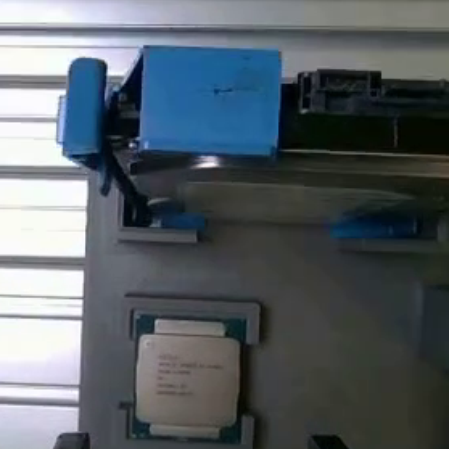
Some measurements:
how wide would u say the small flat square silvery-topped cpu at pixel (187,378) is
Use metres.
0.043 metres
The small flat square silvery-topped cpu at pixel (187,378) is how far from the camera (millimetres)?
259 millimetres
